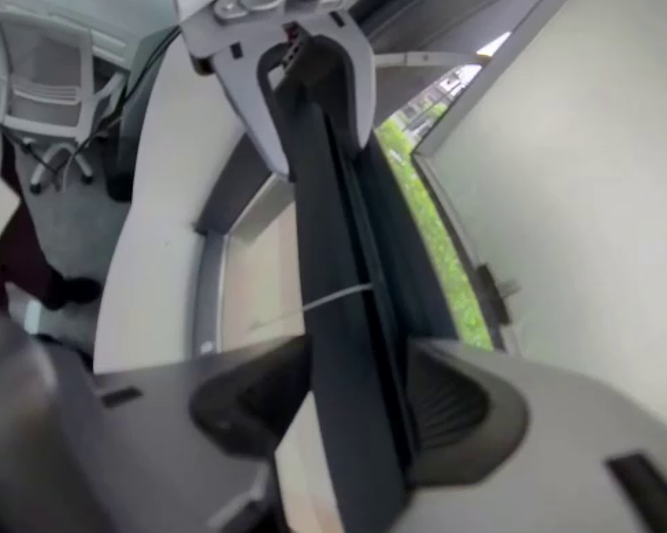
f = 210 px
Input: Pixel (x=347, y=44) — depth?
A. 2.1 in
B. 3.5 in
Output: B
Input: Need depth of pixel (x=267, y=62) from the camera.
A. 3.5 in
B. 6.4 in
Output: A
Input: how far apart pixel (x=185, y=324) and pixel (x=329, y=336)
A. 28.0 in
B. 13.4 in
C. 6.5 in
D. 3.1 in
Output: A
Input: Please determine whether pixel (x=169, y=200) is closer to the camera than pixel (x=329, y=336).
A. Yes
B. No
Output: B
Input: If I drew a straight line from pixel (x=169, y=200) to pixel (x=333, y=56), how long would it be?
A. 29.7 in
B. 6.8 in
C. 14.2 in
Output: A
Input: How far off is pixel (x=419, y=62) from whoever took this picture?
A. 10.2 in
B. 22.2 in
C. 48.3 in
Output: A
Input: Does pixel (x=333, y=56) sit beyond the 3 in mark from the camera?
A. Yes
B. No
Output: A
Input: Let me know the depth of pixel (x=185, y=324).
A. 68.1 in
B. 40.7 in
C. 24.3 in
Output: C
